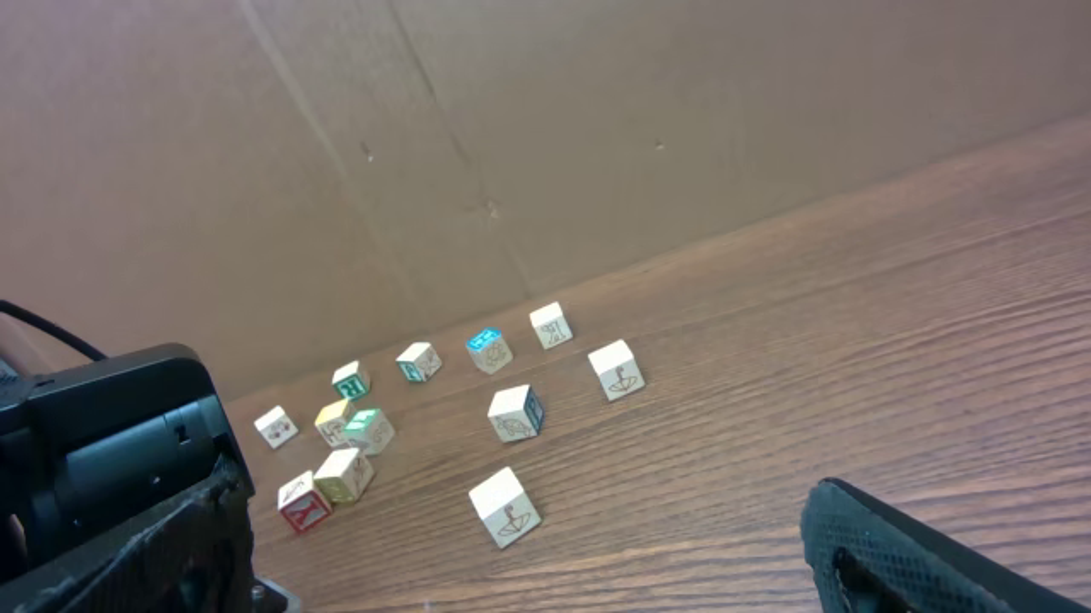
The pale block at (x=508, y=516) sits 0.33 m from the camera.
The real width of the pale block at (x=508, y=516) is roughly 0.03 m.
